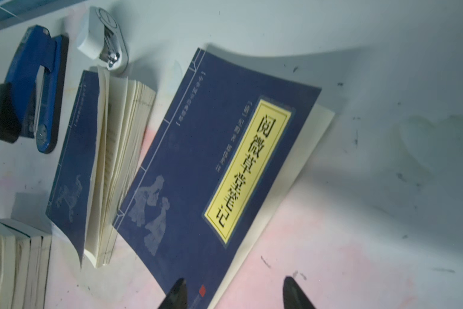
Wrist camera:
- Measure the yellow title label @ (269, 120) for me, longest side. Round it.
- ~10 centimeters
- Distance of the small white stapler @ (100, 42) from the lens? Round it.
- ~21 centimeters
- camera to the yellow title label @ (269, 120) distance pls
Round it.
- ~14 centimeters
